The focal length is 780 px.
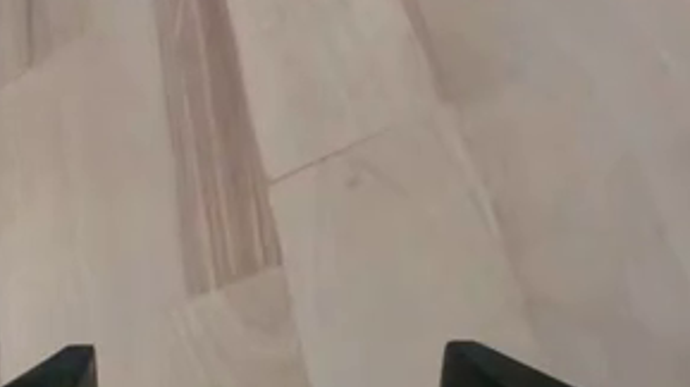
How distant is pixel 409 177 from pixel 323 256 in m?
0.025

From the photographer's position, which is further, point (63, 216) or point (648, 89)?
point (63, 216)

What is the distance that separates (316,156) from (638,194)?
6.8cm

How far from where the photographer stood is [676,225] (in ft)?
0.489

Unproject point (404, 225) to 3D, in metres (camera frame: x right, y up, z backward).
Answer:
(0.012, -0.007, -0.170)

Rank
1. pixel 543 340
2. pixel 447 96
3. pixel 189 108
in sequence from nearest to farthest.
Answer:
pixel 543 340, pixel 447 96, pixel 189 108

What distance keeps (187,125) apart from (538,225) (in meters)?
0.095

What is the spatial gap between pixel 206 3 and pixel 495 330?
0.123m

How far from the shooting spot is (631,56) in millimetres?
164

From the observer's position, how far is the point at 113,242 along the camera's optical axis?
0.667 feet

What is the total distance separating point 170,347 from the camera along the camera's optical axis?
0.602 ft

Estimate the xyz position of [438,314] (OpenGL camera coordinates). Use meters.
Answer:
(0.018, -0.024, -0.160)

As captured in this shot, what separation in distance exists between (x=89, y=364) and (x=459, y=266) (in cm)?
8.8

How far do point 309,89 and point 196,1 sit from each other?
0.053 meters

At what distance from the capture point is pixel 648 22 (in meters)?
0.165

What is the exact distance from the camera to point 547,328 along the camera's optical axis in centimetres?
15.1

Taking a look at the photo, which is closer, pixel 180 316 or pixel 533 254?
pixel 533 254

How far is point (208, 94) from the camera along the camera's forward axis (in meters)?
0.207

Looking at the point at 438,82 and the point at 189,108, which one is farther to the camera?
the point at 189,108

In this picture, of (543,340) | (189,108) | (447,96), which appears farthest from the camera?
(189,108)

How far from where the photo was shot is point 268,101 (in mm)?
198

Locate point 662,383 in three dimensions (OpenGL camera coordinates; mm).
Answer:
(52, -32, -140)

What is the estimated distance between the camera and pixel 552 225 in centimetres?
15.8
